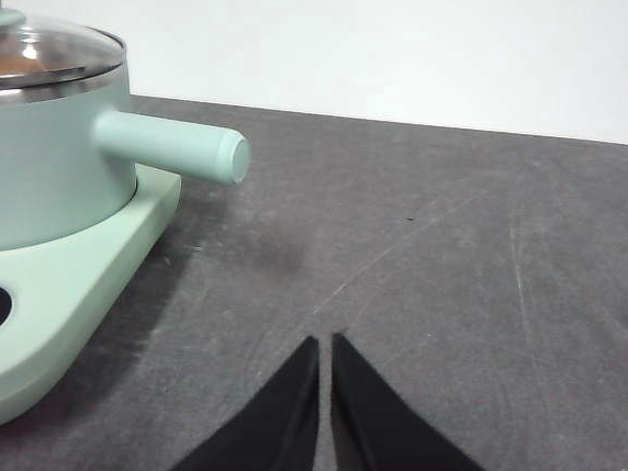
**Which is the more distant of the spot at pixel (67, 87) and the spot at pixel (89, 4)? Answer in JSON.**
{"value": "spot at pixel (89, 4)"}

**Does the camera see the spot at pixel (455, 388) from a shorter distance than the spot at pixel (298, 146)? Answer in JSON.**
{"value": true}

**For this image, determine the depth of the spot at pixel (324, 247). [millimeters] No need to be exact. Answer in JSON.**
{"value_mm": 406}

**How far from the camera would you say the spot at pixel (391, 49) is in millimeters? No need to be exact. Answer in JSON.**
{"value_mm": 668}

